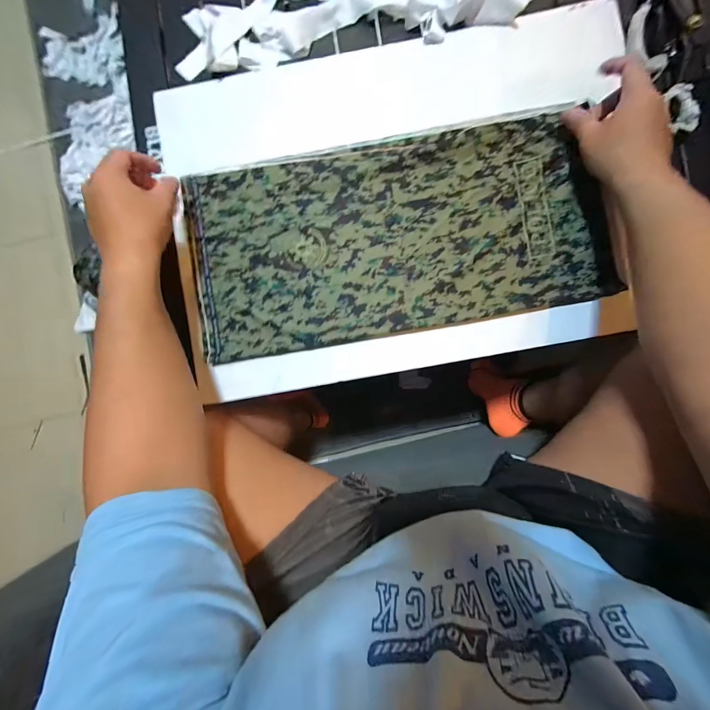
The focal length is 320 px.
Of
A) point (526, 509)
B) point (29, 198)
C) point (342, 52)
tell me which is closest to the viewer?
point (526, 509)

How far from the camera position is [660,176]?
0.313 metres

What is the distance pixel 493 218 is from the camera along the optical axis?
0.405 meters

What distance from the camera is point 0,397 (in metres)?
1.149

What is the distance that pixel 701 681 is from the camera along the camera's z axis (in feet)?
0.512

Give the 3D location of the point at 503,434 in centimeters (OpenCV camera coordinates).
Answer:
(31.2, 16.6, 66.6)

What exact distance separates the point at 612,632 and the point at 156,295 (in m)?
0.437

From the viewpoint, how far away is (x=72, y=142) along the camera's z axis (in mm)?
902

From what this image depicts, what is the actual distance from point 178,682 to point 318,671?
3.05 inches

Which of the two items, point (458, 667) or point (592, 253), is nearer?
point (458, 667)

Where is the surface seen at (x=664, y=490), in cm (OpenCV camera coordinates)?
(26.7, 11.7, 27.3)

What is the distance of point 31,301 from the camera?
1112mm

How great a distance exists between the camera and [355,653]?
205 millimetres

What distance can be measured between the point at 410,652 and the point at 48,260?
1556mm

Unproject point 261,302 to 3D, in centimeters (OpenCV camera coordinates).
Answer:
(-12.0, -6.7, 40.7)

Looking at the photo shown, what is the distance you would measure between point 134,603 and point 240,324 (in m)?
0.288

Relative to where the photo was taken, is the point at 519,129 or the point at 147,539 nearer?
the point at 147,539

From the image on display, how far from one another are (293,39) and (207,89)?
0.132 m

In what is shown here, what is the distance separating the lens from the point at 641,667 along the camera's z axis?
0.168 metres

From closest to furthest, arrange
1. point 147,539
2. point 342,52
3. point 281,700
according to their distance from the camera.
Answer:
point 281,700 < point 147,539 < point 342,52

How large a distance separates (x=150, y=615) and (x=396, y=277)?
14.86 inches

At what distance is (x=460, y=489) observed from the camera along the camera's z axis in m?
0.395

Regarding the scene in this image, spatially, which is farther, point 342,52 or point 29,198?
point 29,198
